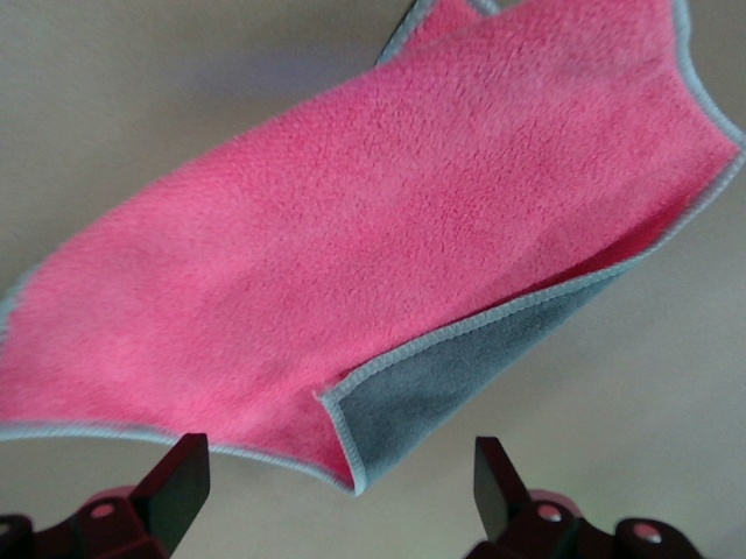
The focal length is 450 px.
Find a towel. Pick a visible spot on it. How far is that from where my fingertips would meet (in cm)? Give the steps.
Where the fingertips would meet: pixel (346, 445), depth: about 16.4 cm
Towel: pixel (301, 299), depth: about 17.6 cm
Forward = object depth - fingertip depth = 17.6 - 16.4 = 1.2 cm
Right of the fingertips: about -1.8 cm
Down from the fingertips: about -5.3 cm
Straight-line distance = sqrt(forward^2 + right^2 + down^2) = sqrt(1.2^2 + (-1.8)^2 + (-5.3)^2) = 5.7 cm
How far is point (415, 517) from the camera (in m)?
0.274
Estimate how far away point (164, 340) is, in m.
0.165
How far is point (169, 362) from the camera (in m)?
0.169
